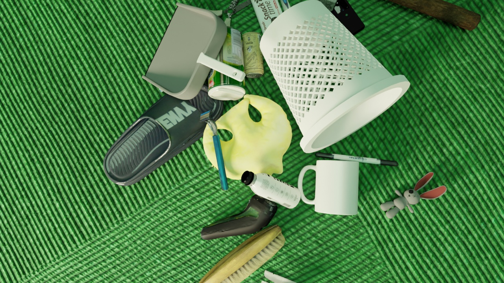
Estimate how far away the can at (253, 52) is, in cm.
69.1
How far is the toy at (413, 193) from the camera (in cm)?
64.9
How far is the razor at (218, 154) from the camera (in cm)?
64.2
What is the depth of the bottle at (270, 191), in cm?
64.0
